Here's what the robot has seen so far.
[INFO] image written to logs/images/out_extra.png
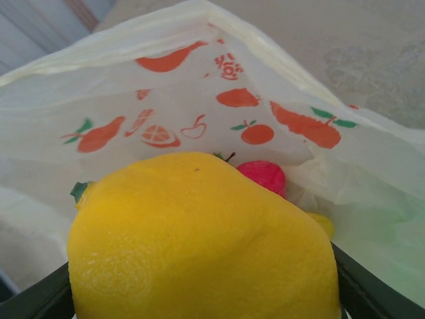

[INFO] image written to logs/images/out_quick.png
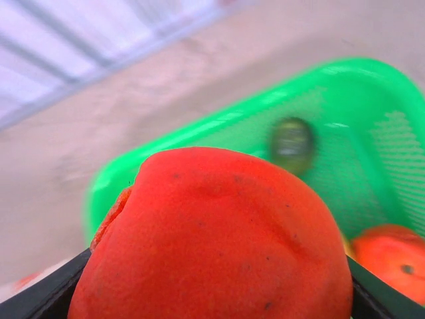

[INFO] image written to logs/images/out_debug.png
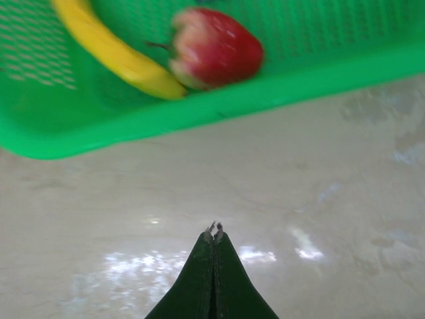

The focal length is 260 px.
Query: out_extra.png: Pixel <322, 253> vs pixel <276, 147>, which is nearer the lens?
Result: Pixel <322, 253> is nearer.
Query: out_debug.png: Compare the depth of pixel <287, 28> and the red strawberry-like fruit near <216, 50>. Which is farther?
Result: Looks like pixel <287, 28>.
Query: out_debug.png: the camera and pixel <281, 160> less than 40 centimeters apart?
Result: yes
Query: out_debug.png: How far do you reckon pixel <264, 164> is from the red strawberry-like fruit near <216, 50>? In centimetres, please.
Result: Around 10.9 centimeters.
